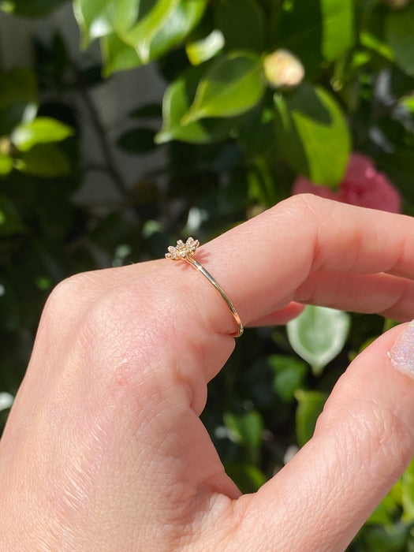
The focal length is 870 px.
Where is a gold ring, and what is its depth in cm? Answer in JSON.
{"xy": [188, 257], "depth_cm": 15.5}
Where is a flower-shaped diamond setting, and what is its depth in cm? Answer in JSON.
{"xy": [182, 249], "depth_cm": 15.6}
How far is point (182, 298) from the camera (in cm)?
14.8
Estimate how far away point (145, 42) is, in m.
0.170
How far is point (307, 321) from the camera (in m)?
0.210
